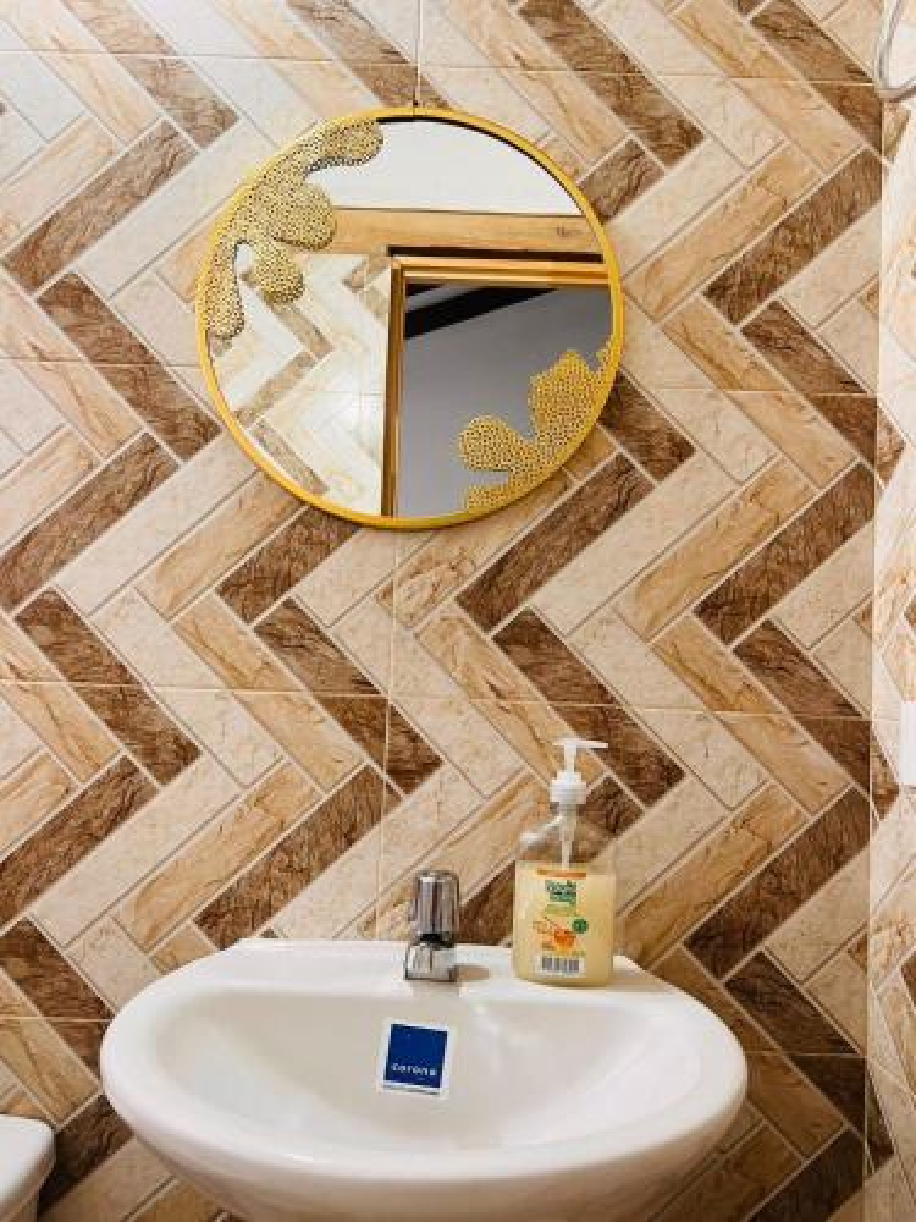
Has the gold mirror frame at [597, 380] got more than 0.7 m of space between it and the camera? yes
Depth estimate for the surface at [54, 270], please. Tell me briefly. Its depth is about 1.64 m.
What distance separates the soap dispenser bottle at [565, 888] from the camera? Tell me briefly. The soap dispenser bottle at [565, 888] sits about 1.47 m away.
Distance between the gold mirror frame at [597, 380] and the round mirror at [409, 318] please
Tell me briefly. Roughly 0.19 m in a straight line.
